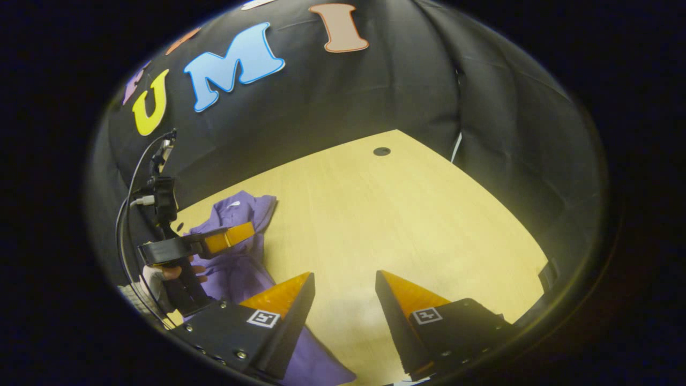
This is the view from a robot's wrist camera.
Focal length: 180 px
Find the depth of the surface at (284,128). Use cm. Leave out the unit.
=> 53
Given the surface at (349,154) and the surface at (400,218), return the one farther from the camera.
=> surface at (349,154)
What distance separates the surface at (250,268) from the camera, in cm? Leave out the unit.
=> 27
Distance of the surface at (283,118) from the lens, in cm? Leave out the unit.
=> 50
Which has the lower depth value, the surface at (423,214) or the surface at (268,216)?
=> surface at (423,214)
